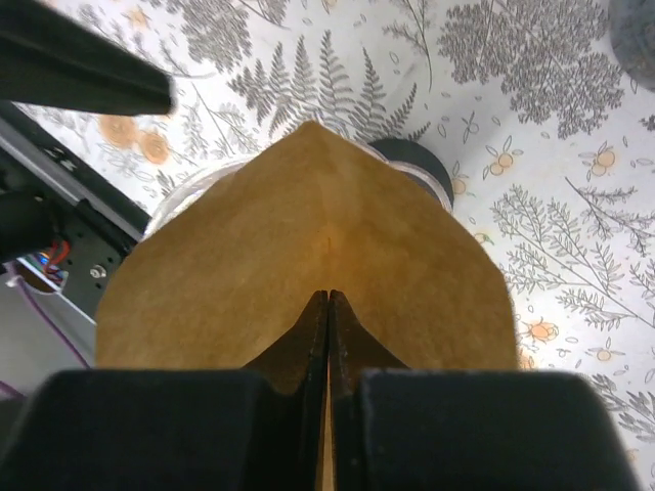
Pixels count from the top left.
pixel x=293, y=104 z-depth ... 12.0 inches
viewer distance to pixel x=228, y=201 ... 4.9 inches
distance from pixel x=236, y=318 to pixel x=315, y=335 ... 1.9 inches
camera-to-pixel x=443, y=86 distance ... 10.7 inches
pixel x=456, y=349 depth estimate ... 4.6 inches
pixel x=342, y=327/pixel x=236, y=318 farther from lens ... Pixel x=236, y=318
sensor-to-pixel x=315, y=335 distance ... 3.9 inches
